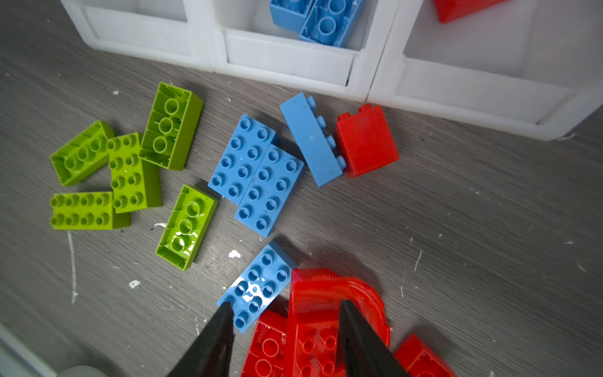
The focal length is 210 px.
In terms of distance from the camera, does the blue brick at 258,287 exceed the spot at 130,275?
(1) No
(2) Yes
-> 1
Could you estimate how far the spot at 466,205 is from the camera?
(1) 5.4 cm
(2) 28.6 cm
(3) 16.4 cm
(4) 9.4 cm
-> 3
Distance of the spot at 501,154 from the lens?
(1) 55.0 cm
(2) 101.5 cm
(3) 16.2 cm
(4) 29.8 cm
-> 3
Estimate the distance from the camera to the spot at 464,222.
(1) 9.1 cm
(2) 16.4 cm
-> 2
